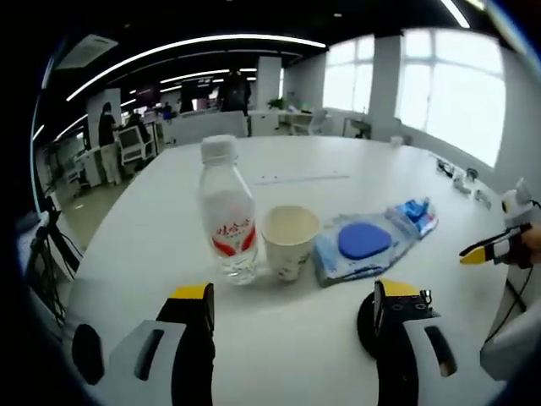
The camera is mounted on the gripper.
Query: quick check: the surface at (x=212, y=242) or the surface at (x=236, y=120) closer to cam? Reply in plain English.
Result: For the surface at (x=212, y=242) versus the surface at (x=236, y=120), closer to the camera is the surface at (x=212, y=242).
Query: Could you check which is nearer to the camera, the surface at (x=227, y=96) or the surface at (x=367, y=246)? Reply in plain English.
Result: The surface at (x=227, y=96) and the surface at (x=367, y=246) differ in depth, and the closer of them is the surface at (x=367, y=246).
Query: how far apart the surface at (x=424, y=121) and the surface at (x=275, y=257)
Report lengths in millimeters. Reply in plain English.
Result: The direct distance between the surface at (x=424, y=121) and the surface at (x=275, y=257) works out to 2778 mm.
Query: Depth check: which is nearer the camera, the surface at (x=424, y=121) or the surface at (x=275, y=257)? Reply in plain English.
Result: Of the surface at (x=424, y=121) and the surface at (x=275, y=257), the camera is closer to the surface at (x=275, y=257).
